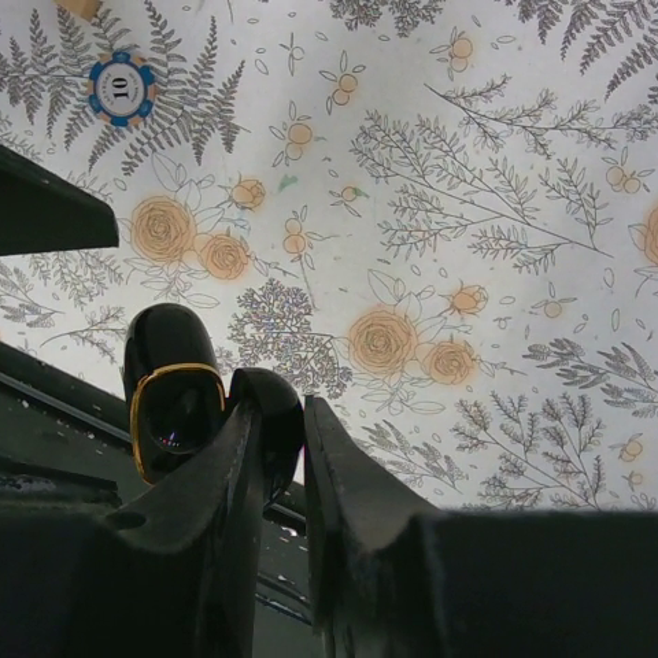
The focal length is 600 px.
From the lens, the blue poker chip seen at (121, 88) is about 33 cm away.
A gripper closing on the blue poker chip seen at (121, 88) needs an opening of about 4 cm.
